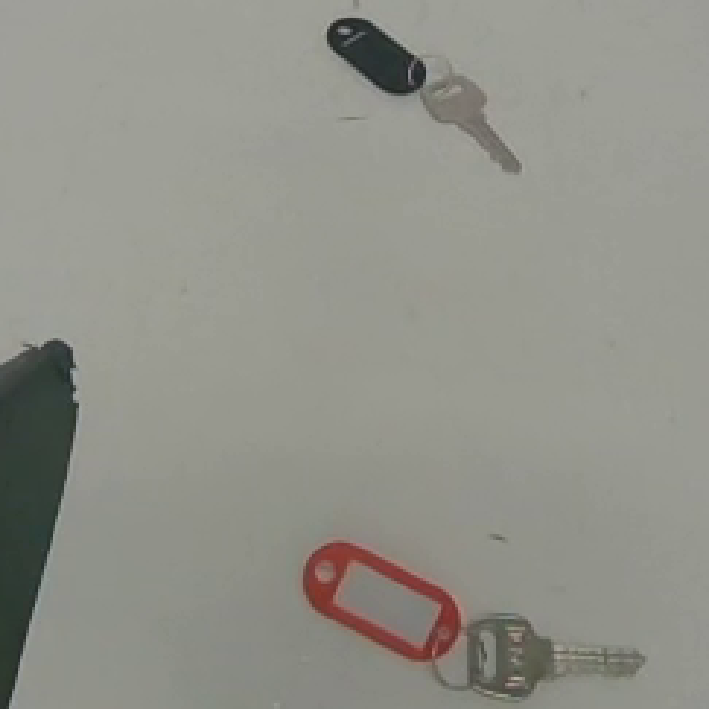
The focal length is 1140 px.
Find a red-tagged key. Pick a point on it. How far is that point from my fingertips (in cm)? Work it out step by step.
Where the fingertips would meet: pixel (395, 371), depth: about 14.9 cm
Red-tagged key: pixel (360, 587), depth: about 33.4 cm
Forward = object depth - fingertip depth = 33.4 - 14.9 = 18.5 cm
Right of the fingertips: about -1.2 cm
Down from the fingertips: about 8.5 cm
Total distance = sqrt(forward^2 + right^2 + down^2) = sqrt(18.5^2 + (-1.2)^2 + 8.5^2) = 20.4 cm
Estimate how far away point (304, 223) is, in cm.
41.2
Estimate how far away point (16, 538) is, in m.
0.128
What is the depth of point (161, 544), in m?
0.338
